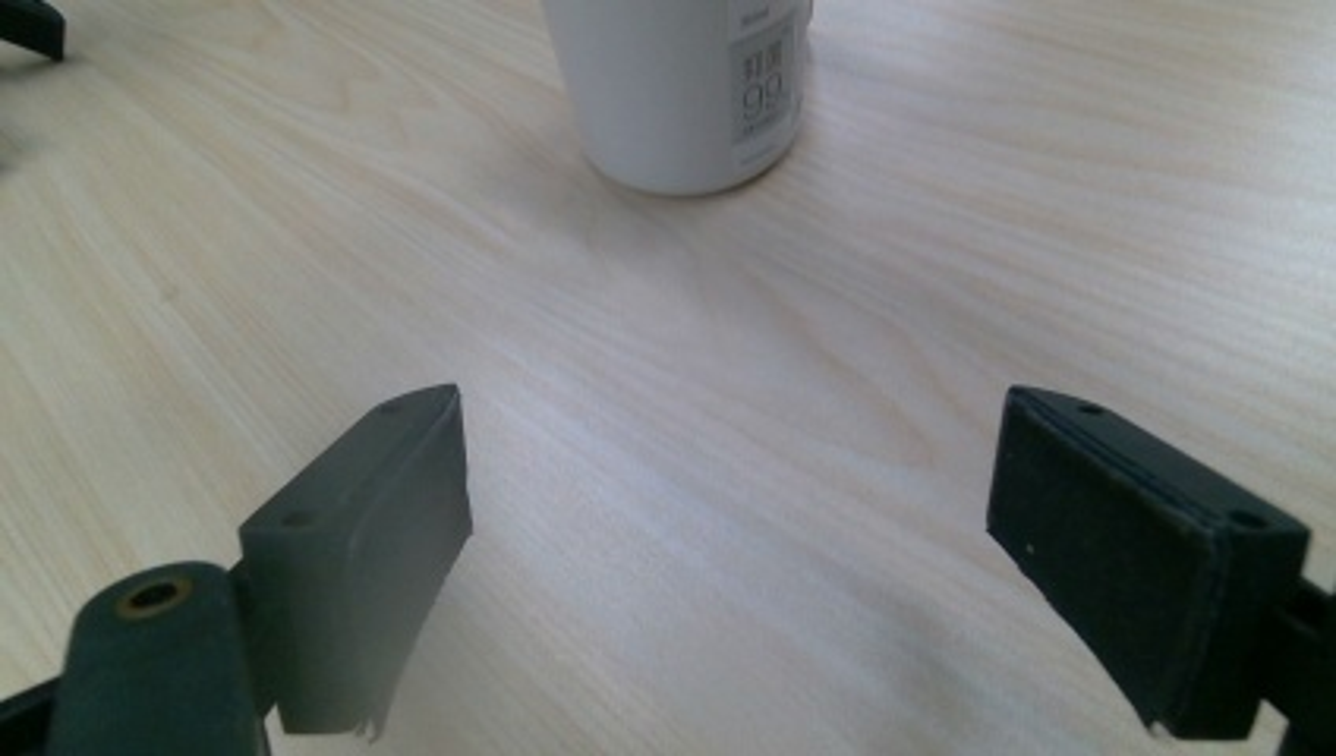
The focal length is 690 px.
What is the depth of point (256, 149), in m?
0.252
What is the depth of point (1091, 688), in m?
0.122
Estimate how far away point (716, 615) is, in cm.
13.7
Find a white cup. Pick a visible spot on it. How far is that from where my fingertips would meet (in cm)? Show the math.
Where the fingertips would meet: pixel (721, 417), depth ≈ 11.2 cm
White cup: pixel (679, 67), depth ≈ 16.8 cm
Forward = object depth − fingertip depth = 16.8 − 11.2 = 5.6 cm
Right of the fingertips ≈ -0.6 cm
Down from the fingertips ≈ -8.3 cm
Straight-line distance = √(forward² + right² + down²) = √(5.6² + (-0.6)² + (-8.3)²) = 10.0 cm
